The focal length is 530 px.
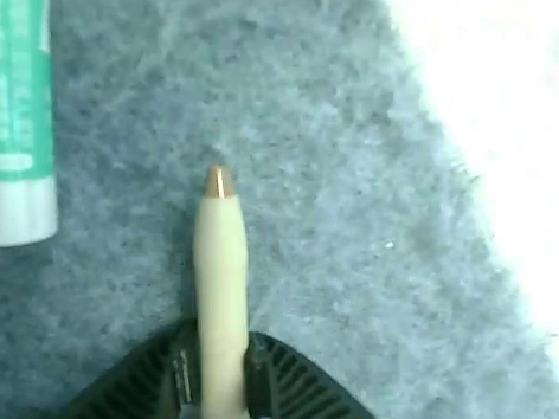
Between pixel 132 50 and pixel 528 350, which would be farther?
pixel 528 350

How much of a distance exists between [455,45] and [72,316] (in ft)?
0.33

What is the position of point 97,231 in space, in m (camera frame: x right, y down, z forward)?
(-0.039, 0.005, 0.113)

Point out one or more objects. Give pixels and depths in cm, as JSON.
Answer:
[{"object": "cream pen", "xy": [219, 274], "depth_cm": 10.3}]

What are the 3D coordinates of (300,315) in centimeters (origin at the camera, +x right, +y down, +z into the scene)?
(0.5, 2.5, 12.2)

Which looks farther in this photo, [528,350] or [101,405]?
[528,350]

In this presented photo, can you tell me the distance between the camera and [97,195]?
11.1cm

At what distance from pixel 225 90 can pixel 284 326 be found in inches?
2.14

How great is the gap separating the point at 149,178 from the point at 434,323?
7.3cm

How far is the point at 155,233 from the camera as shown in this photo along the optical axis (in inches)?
4.50

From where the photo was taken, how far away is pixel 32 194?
0.315 ft

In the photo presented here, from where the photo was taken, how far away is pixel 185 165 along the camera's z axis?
111mm

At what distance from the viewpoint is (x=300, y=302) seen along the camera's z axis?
0.399 feet

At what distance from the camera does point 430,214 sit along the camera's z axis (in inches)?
4.69

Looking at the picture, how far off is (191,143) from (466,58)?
5.8cm

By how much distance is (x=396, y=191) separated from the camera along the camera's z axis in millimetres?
117

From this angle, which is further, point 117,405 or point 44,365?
point 44,365

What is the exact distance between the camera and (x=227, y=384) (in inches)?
4.30
